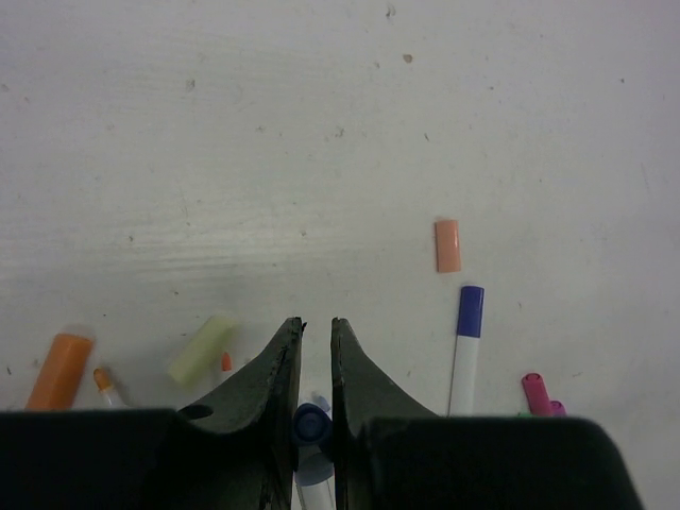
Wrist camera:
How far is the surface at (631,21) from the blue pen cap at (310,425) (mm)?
Roughly 472 mm
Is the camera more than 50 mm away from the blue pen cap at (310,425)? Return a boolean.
True
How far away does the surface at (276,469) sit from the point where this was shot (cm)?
Roughly 7.6 cm
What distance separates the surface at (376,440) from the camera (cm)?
Roughly 3.3 cm
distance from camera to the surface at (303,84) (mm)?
Roughly 208 mm
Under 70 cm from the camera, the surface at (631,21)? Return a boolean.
True
